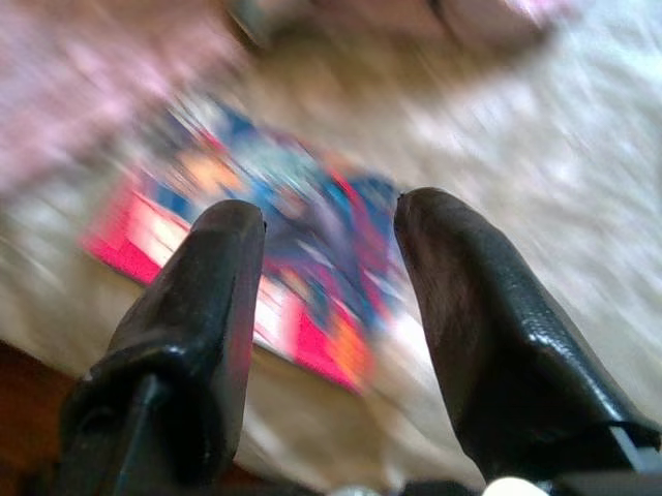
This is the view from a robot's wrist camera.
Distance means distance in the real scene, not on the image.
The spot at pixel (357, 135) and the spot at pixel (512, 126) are 11.5 centimetres apart.
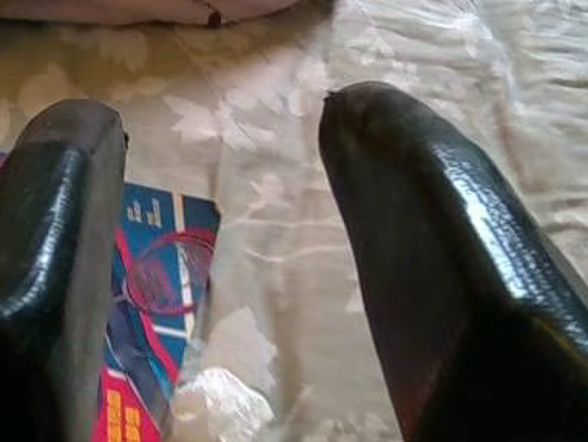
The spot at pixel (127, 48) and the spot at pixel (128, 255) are 14.5 centimetres apart.
